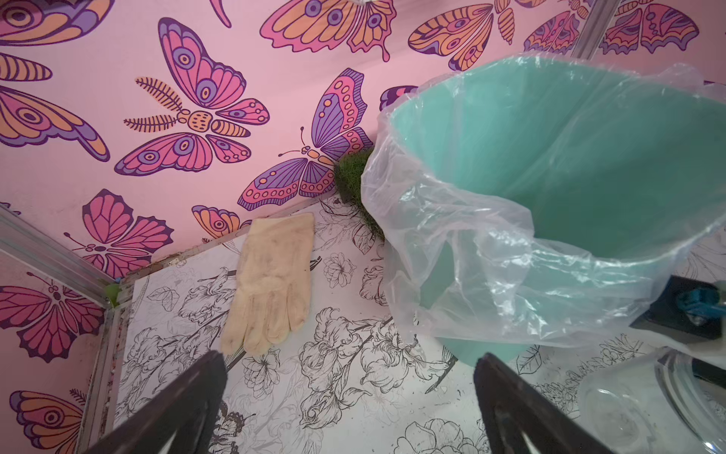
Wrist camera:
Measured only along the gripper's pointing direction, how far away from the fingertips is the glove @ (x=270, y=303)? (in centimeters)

25 cm.

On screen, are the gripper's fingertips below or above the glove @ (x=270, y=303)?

Below.

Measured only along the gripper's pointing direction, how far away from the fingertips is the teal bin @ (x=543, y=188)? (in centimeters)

24 cm.

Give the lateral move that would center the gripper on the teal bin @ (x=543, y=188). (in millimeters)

242 mm right.

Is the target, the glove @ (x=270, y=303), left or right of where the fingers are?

Left.

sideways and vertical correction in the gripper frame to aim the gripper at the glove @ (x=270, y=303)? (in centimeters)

13 cm left, then 20 cm down.

